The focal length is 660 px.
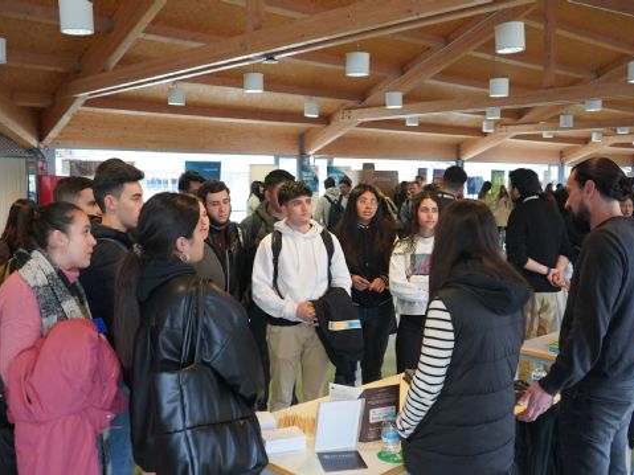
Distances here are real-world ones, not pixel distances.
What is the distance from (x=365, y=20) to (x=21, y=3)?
3.46 m

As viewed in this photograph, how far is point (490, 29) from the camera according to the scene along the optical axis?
9.39 metres

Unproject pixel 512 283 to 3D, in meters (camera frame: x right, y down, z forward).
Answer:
(0.54, 0.13, 1.82)

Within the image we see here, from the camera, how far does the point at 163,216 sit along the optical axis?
1.86 metres

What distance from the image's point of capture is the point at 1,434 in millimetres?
2186

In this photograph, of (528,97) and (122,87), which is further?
(528,97)

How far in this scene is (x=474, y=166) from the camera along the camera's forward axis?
18.2 metres

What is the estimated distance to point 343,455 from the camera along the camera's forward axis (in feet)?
7.06

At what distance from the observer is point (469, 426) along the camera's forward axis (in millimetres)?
1837

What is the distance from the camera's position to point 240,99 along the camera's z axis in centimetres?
1144

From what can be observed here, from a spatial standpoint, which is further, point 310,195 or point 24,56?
point 24,56

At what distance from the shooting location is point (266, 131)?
13.1 meters

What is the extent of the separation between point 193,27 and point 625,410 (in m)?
7.00

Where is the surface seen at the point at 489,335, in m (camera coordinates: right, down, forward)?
(0.47, 0.27, 1.82)

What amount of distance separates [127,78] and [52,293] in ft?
17.8

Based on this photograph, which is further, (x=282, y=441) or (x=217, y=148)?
(x=217, y=148)

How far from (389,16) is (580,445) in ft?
11.9

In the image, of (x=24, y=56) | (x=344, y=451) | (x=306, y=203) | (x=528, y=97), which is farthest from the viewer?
(x=528, y=97)

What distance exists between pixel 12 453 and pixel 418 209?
2.36 meters

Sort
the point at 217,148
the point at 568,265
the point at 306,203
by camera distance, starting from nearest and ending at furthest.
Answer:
1. the point at 306,203
2. the point at 568,265
3. the point at 217,148

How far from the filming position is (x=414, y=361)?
361 centimetres

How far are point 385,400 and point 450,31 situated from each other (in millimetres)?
8742

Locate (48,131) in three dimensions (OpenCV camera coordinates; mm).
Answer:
(-3786, -1492, 9254)
